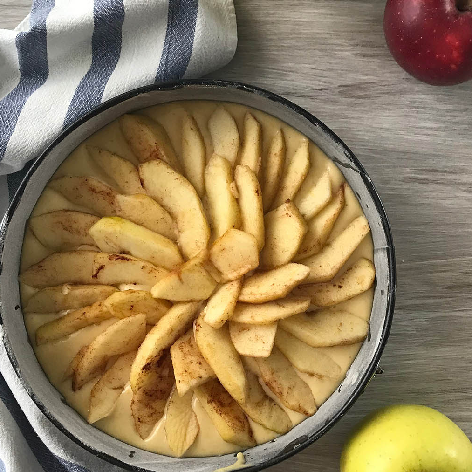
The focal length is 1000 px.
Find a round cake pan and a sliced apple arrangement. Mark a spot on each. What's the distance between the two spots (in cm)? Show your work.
Round cake pan: pixel (56, 399), depth ≈ 54.6 cm
Sliced apple arrangement: pixel (200, 278), depth ≈ 53.2 cm
Gap across the image ≈ 10.3 cm
Depth gap = 54.6 - 53.2 = 1.4 cm
Distance = sqrt(gap across the image^2 + depth gap^2) = sqrt(10.3^2 + 1.4^2) = 10.4 cm
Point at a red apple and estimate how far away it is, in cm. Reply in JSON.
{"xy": [454, 12], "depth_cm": 54.4}
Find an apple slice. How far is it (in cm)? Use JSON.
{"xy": [114, 202], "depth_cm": 55.3}
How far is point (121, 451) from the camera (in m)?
0.546
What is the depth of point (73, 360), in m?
0.553
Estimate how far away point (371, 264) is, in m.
0.556
